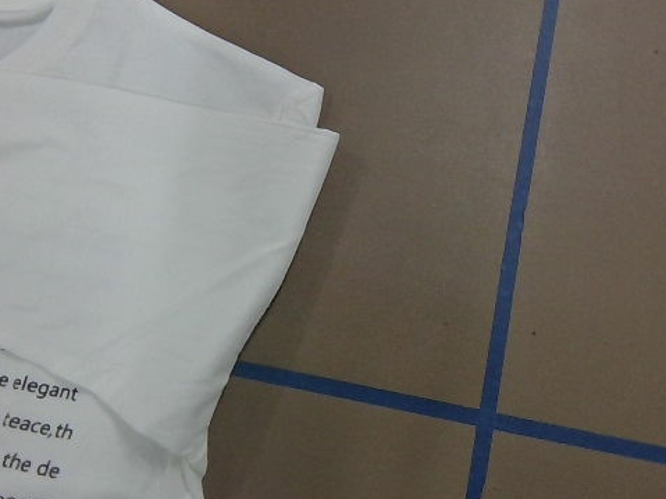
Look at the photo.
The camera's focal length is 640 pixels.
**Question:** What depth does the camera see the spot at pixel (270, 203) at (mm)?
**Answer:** Roughly 415 millimeters.

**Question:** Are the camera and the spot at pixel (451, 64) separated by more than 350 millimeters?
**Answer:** yes

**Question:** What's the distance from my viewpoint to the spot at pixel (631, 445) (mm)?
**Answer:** Maybe 375 millimeters.

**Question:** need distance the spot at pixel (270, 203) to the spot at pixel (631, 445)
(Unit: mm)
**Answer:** Looks like 264 millimeters.

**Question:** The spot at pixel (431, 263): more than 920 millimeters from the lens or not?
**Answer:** no

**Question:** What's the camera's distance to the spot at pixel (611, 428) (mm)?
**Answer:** The depth is 378 millimeters.

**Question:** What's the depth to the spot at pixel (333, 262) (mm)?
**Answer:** 411 millimeters.

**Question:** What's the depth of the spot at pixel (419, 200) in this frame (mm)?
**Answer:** 418 millimeters, roughly.

